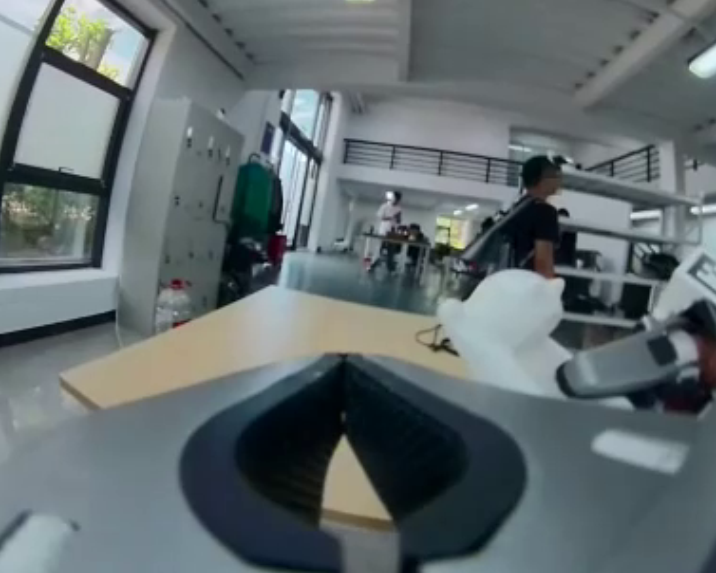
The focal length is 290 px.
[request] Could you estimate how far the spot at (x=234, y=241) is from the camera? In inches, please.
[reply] approx. 125.1 inches
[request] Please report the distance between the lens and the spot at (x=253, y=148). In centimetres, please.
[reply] approx. 325.6 centimetres
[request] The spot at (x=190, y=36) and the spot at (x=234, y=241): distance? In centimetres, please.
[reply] approx. 225.5 centimetres
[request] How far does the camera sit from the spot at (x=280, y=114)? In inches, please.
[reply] approx. 144.0 inches
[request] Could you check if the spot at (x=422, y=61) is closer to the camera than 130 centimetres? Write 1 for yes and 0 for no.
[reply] 0
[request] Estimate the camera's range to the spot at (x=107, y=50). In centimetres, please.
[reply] approx. 122.3 centimetres
